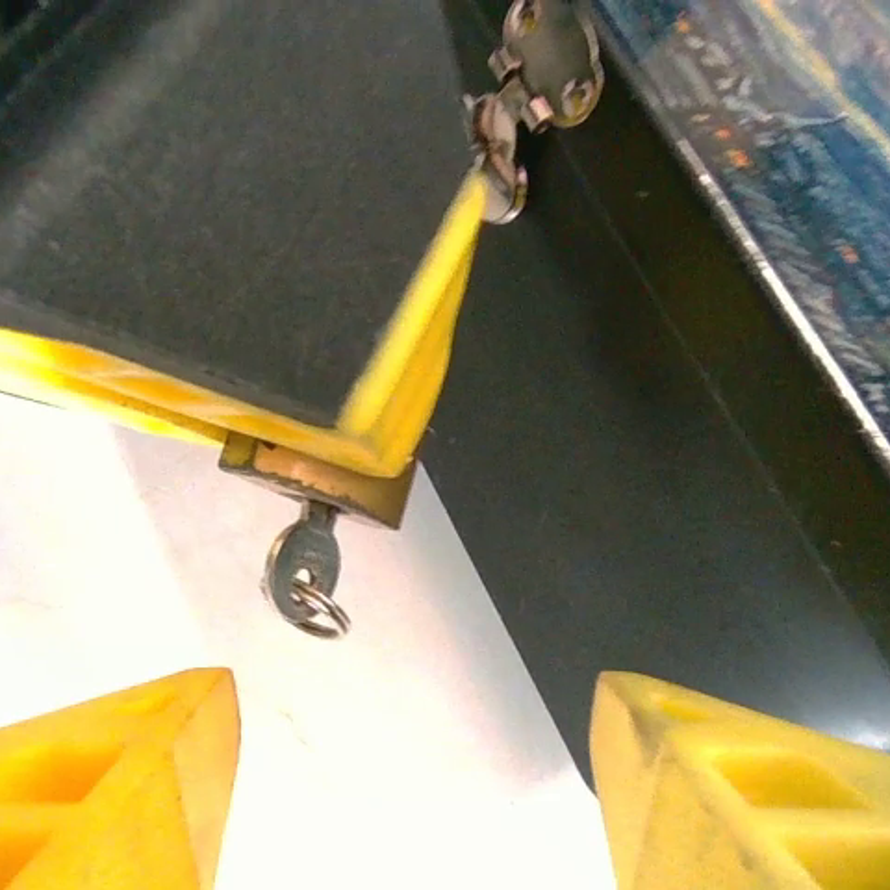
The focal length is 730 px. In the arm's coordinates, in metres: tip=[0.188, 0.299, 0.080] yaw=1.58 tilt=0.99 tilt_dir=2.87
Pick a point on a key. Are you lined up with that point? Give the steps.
Key: pixel (305, 566)
Where the gripper would land if lowered straight down: (286, 743)
Gap right in the image ≈ -0.015 m, ignoring height (the point only appears right of the landing spot because of the viewpoint)
Gap up in the image ≈ 0.019 m
Image right, in the arm's axes = (cos(yaw), sin(yaw)) = (cos(1.58), sin(1.58)) = (-0.009, 1.000)
Image up, in the arm's axes = (-sin(yaw), cos(yaw)) = (-1.000, -0.009)
Move = gap right × image right + gap up × image up = -0.015 × (-0.009, 1.000) + 0.019 × (-1.000, -0.009) = (-0.019, -0.015) m
Goal = tip + move = (0.188, 0.299) + (-0.019, -0.015) = (0.169, 0.284) m
Length of the move = √((-0.019)² + (-0.015)²) = 0.024 m
Lined up (within 0.02 m)? 0.024 ≥ 0.02, so no
